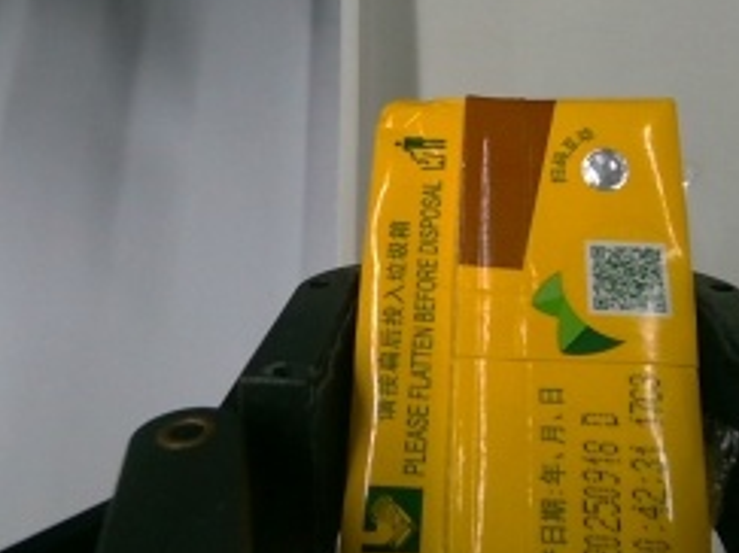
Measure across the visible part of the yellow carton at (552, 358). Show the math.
True span ≈ 3.4 cm
Opposite edges: (361, 353), (695, 363)
Span in pixels = √((695 - 361)² + (363 - 353)²) = 334 px
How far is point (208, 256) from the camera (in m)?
0.194
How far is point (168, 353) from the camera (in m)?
0.184
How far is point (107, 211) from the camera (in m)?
0.199
